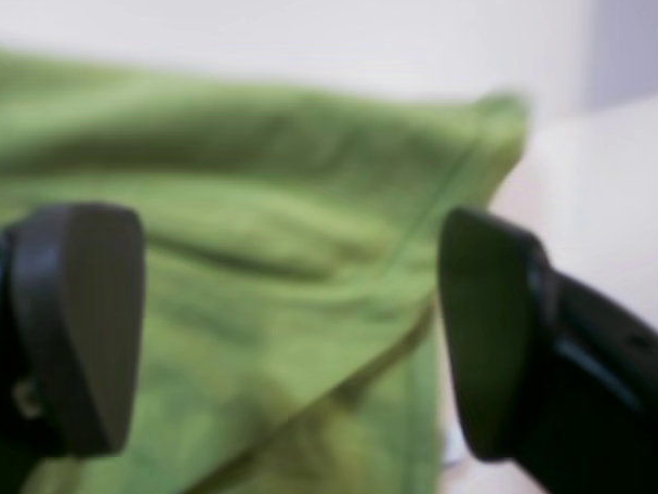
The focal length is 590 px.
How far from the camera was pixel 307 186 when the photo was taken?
0.623 feet

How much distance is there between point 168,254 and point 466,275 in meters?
0.104

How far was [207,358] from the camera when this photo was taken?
17.0cm

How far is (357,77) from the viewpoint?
0.676 ft

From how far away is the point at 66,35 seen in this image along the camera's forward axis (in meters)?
0.180

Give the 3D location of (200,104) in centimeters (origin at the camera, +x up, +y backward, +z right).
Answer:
(4.2, -17.9, -3.9)

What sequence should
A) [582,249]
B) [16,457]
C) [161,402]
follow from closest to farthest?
1. [16,457]
2. [161,402]
3. [582,249]

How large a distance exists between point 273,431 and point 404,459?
4.4cm

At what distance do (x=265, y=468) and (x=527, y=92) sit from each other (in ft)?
0.528

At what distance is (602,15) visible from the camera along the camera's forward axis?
0.244 metres

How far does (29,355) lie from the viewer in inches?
2.83

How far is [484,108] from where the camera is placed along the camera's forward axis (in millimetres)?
216

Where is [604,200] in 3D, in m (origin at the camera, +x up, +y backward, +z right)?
(0.016, -0.227, 0.101)

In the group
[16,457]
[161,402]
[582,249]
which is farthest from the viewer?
[582,249]

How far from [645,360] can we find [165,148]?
14.2 cm

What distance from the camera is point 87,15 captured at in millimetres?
183

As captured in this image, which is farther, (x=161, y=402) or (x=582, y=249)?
(x=582, y=249)

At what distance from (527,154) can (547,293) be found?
154 millimetres

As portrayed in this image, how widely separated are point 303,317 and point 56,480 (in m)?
0.083

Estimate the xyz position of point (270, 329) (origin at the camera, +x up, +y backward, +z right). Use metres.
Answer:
(-0.025, -0.178, -0.018)

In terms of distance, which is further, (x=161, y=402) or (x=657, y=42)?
(x=657, y=42)

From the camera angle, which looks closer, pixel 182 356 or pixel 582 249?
pixel 182 356

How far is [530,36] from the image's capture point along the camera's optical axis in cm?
23.1
